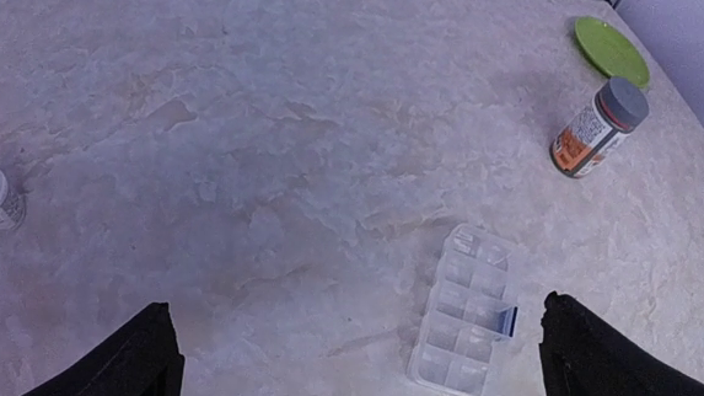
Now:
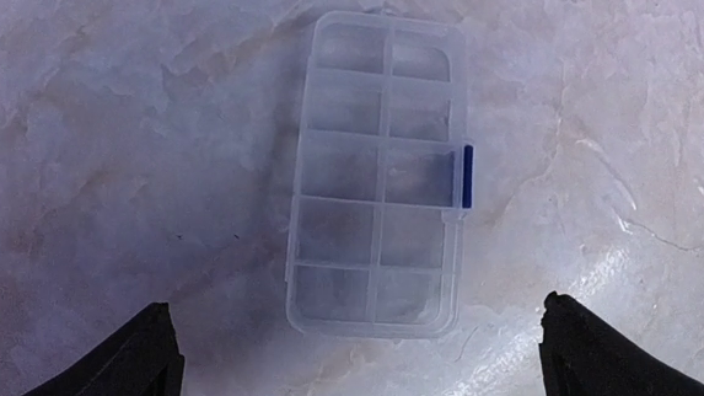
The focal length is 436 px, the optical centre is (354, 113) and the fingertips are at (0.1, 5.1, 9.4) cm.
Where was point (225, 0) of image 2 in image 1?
[398, 195]
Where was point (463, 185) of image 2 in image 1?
[511, 325]
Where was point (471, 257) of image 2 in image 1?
[501, 368]
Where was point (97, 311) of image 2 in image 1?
[278, 350]
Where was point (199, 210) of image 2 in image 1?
[364, 307]
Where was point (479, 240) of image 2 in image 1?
[507, 360]
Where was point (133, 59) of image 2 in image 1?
[338, 209]
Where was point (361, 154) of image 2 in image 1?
[463, 297]
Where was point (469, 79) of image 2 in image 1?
[517, 275]
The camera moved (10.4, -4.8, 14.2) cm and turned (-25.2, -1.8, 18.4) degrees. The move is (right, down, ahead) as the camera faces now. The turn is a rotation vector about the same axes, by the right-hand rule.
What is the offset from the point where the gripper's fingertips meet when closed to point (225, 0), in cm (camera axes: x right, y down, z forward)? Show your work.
In image 1: (398, 195)
Lens distortion: small
With the camera's turn undone = (398, 195) rotated by (25.2, 1.8, -18.4) degrees = (406, -18)
Parallax in x = 406 - 225 = 181 px
Pixels from centre = 406 - 354 = 52 px
Depth = (focal length * move right - pixels from centre * move ahead) / parallax = (436 * 10.4 - 52 * 14.2) / 181 = (4534.4 - 738.4) / 181 = 3796 / 181 = 21.0 cm
Right of the camera ~ -6.5 cm
Down from the camera ~ -5.7 cm
From the fingertips = (right, down, depth) - fingertips = (-6.5, -5.7, 21.0) - (0.1, 5.1, 9.4) = (-6.6, -10.8, 11.6) cm
Would the fingertips close on that exact spot? no
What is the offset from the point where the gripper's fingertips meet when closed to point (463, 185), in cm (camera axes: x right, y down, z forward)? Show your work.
In image 1: (511, 325)
Lens distortion: too large to triangulate
Depth ~ 17.1 cm
Right of the camera = (x - centre x) * depth / focal length = (463 - 354) * 17.1 / 436 = 4.3 cm
Down from the camera = (y - centre y) * depth / focal length = (185 - 113) * 17.1 / 436 = 2.8 cm
From the fingertips = (right, down, depth) - fingertips = (4.3, 2.8, 17.1) - (0.1, 5.1, 9.4) = (4.2, -2.3, 7.7) cm
Would the fingertips close on that exact spot? no
